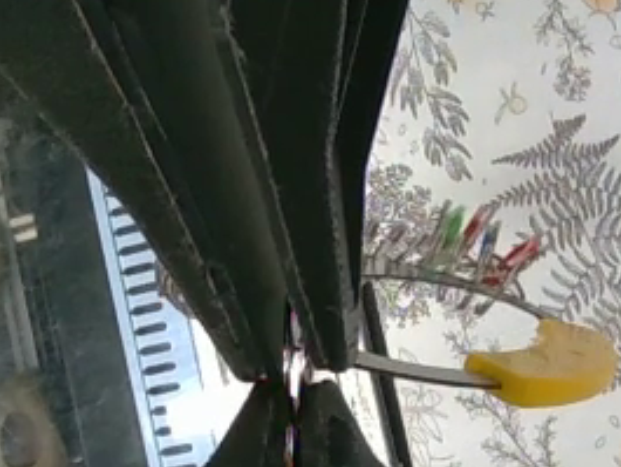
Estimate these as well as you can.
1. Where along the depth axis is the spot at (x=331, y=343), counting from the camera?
132 millimetres
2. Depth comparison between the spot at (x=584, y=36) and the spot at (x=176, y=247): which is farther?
the spot at (x=584, y=36)
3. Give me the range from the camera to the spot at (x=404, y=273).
464 millimetres
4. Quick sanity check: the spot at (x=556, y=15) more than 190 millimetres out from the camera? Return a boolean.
true
